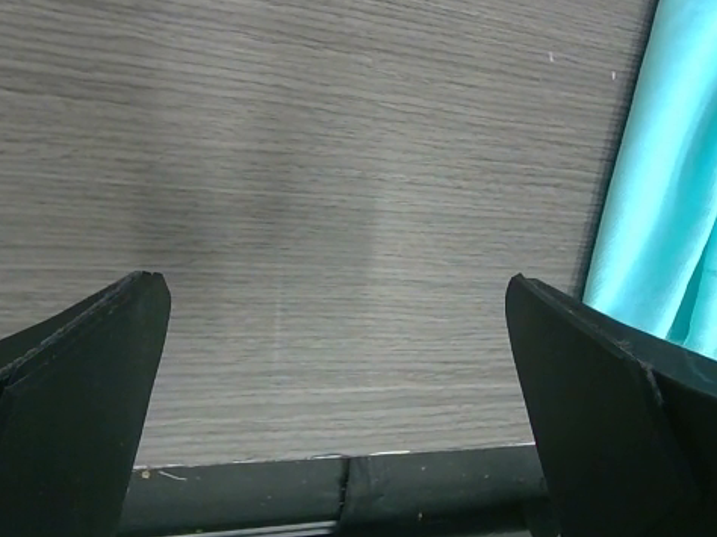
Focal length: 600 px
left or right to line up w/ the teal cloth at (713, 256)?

right

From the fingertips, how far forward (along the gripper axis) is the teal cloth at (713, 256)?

8.1 centimetres

